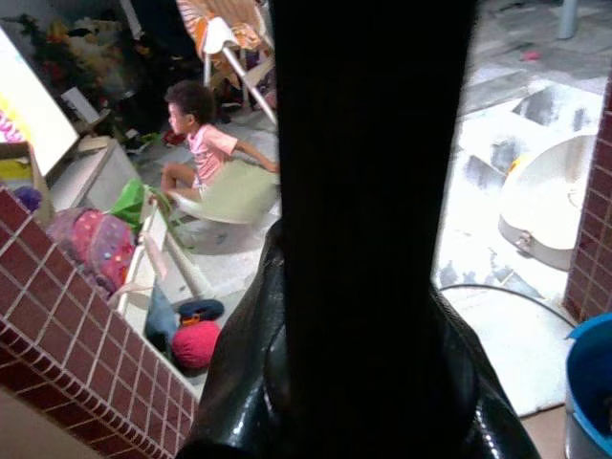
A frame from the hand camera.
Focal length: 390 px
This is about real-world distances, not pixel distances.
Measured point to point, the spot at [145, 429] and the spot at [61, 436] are 12.0 cm apart.
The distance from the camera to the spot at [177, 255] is 111.3 cm.
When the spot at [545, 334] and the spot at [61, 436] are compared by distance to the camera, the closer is the spot at [61, 436].
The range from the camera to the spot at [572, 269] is 80.2 cm.
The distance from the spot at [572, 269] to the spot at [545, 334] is 15.9 cm.
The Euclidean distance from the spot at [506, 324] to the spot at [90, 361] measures 84.9 cm.
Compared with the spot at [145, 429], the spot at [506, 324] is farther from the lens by 26.1 cm.
